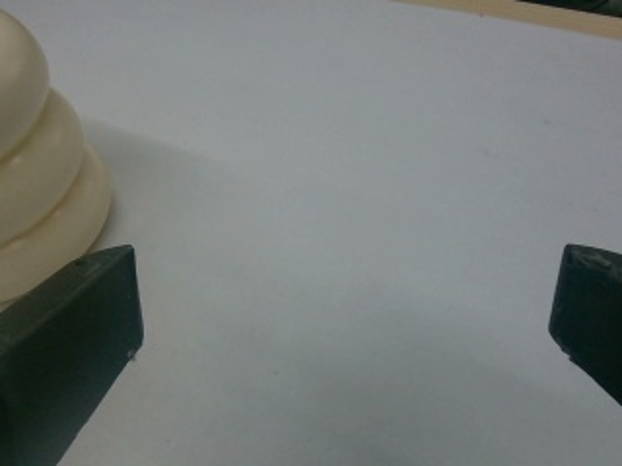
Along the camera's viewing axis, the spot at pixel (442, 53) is 12.2 inches out.
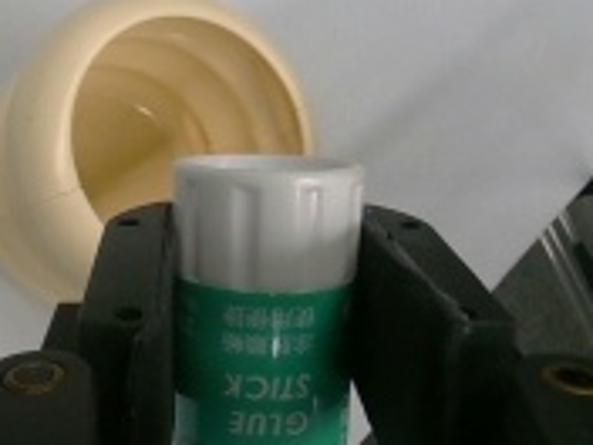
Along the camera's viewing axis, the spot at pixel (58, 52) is 7.8 inches out.
